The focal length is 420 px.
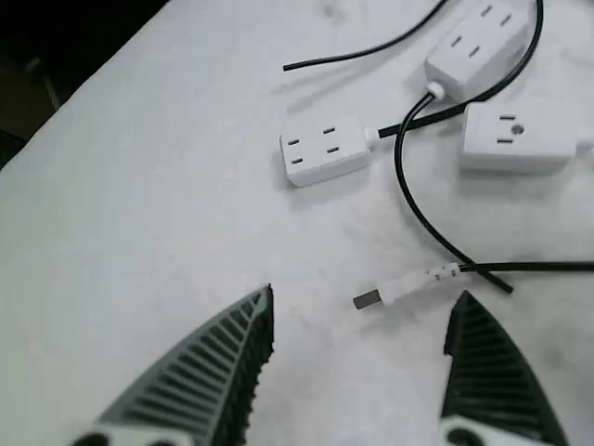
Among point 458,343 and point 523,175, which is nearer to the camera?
point 458,343

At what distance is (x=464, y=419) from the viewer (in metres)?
0.085

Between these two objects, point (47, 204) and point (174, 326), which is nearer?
point (174, 326)

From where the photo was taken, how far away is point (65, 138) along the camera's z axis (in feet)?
0.941

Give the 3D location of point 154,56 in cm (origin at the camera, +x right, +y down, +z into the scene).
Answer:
(-8.5, -10.3, 27.0)

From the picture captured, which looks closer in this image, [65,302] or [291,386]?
[291,386]

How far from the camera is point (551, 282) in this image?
17.8 cm

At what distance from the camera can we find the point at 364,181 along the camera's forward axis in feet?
0.692

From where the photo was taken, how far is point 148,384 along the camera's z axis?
3.46 inches

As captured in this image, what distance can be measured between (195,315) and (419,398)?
0.397 ft

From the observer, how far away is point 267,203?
22.7 centimetres

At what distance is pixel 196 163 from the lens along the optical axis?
247mm

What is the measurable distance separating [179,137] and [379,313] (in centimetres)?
15.3

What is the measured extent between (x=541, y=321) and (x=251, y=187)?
0.493 feet

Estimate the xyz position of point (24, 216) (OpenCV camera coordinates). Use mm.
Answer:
(-180, -1, 291)

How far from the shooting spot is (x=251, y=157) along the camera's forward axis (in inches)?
9.24

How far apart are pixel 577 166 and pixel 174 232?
0.667 feet
